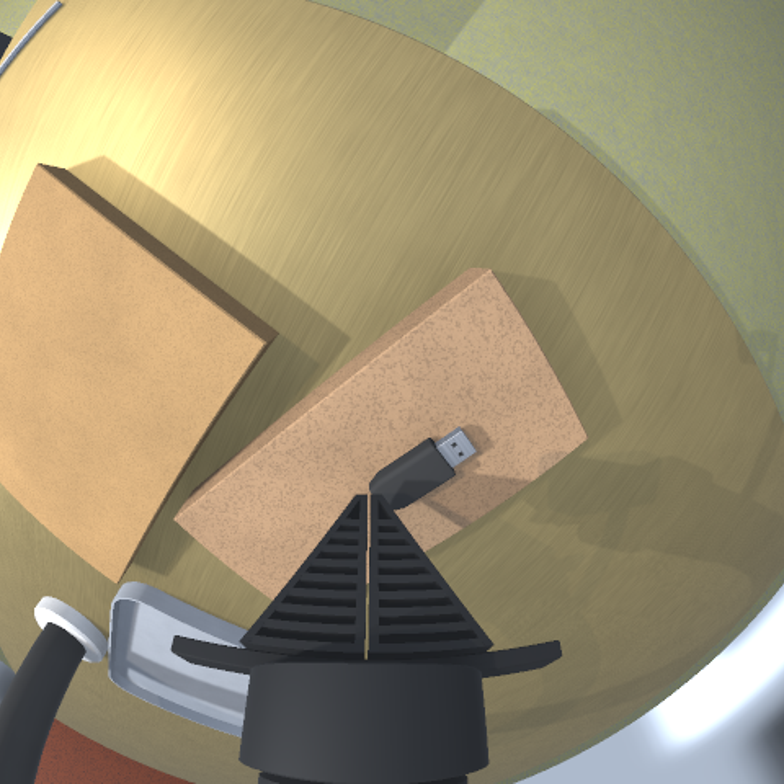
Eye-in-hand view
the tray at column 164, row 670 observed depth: 26.9cm
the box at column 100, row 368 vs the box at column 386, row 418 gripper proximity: the box at column 386, row 418
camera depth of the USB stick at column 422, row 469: 14.2cm
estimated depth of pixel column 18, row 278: 12.9cm
